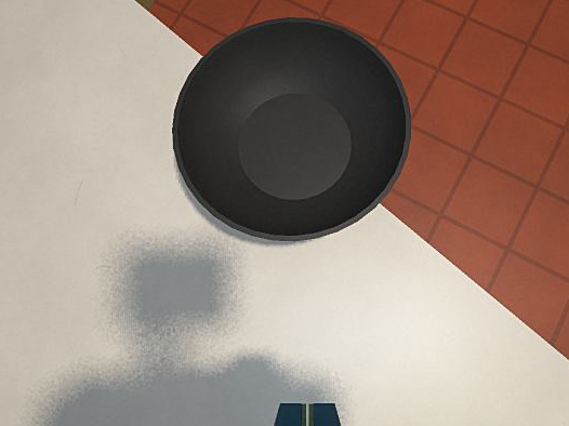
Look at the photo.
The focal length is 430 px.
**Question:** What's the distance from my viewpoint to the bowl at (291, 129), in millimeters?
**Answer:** approximately 275 mm

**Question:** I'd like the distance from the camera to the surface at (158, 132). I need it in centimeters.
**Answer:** approximately 28.7 cm

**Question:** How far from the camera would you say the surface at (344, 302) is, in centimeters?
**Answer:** approximately 25.1 cm

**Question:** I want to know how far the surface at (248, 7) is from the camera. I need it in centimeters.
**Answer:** approximately 30.4 cm

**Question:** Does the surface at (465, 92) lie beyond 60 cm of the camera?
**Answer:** no

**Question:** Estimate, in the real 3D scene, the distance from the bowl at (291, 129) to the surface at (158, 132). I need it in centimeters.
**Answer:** approximately 8.8 cm

